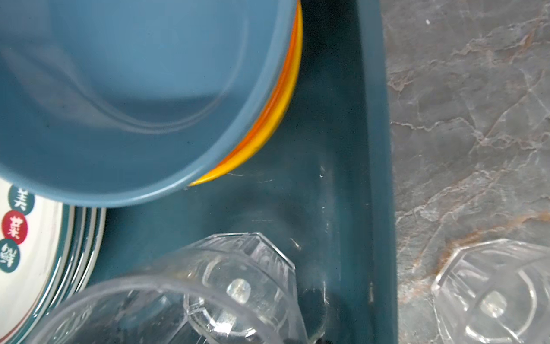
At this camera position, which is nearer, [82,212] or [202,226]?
[82,212]

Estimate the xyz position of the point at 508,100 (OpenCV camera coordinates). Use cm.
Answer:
(12.8, -3.6, 14.9)

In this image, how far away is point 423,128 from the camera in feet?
0.521

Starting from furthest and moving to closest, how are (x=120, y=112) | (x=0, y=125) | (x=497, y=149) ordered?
(x=497, y=149) → (x=120, y=112) → (x=0, y=125)

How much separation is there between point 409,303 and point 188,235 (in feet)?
0.456

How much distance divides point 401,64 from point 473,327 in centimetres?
14.6

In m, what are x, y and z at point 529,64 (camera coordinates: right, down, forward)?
(0.137, -0.054, 0.147)

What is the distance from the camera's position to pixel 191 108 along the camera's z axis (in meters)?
0.117

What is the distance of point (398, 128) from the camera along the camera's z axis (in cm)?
16.2

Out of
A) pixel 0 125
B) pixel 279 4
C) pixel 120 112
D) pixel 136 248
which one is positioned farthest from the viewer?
pixel 136 248

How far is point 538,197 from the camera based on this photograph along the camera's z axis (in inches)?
5.70

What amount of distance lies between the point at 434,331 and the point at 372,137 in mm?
129

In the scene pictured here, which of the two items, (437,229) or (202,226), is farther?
(202,226)

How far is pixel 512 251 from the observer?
0.483ft

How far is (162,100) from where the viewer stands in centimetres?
12.1

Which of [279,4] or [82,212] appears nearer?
[279,4]

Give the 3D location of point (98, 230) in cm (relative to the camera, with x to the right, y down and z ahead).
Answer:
(-9.3, 3.0, 16.4)

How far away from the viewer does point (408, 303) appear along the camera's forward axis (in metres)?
0.159

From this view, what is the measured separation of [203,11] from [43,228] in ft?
0.470

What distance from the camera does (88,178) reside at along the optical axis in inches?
3.76

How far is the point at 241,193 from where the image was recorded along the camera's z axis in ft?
0.579

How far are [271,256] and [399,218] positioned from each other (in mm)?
77

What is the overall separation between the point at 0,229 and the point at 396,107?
237mm
